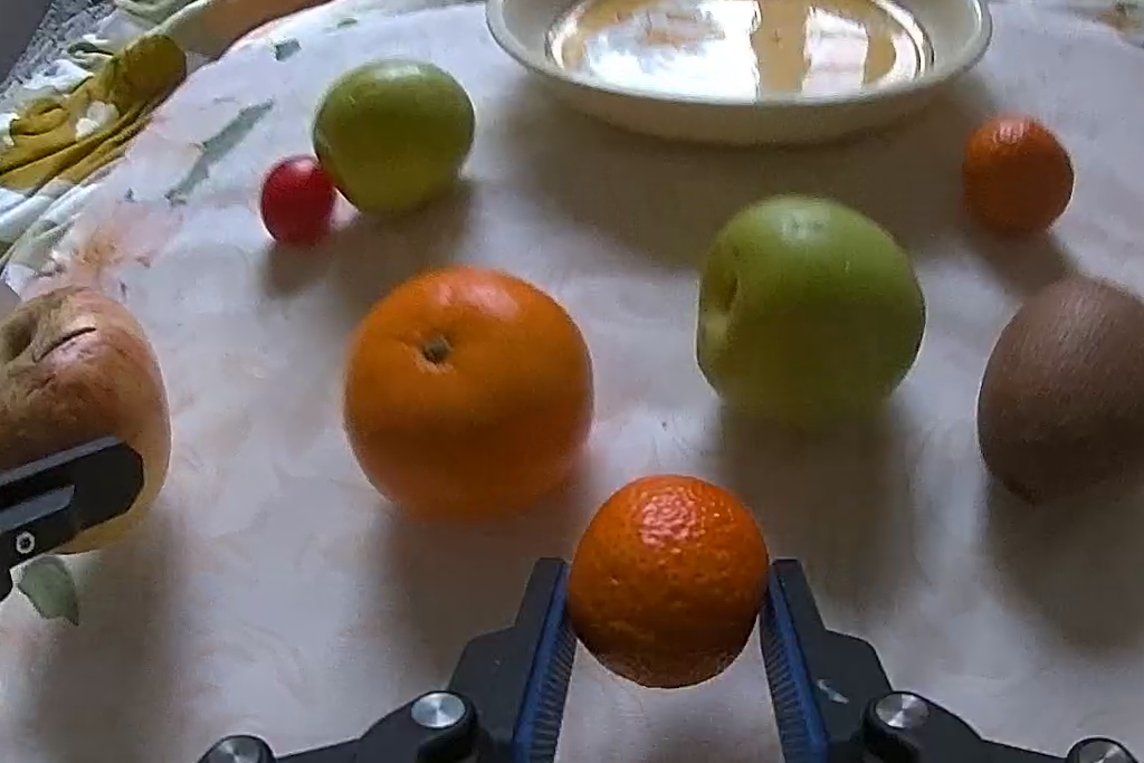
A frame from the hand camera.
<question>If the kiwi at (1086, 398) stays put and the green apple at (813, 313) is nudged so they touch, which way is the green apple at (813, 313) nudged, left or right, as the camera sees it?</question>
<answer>right</answer>
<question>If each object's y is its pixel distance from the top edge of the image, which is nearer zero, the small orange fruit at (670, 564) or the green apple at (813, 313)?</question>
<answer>the green apple</answer>
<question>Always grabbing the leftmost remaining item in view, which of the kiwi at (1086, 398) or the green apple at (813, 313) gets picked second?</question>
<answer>the kiwi</answer>
